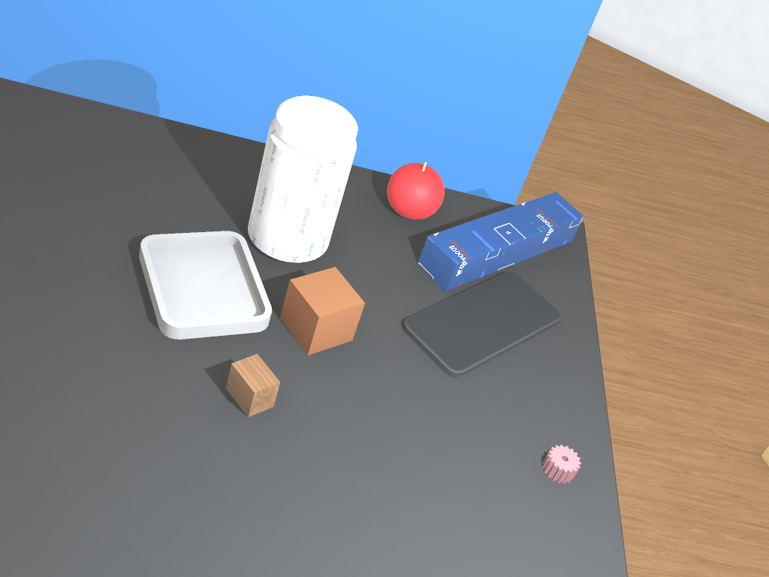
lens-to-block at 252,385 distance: 84.3cm
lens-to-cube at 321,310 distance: 89.9cm
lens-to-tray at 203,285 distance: 95.1cm
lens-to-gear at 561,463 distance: 88.5cm
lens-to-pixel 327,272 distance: 93.6cm
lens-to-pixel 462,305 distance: 101.2cm
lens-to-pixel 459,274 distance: 102.6cm
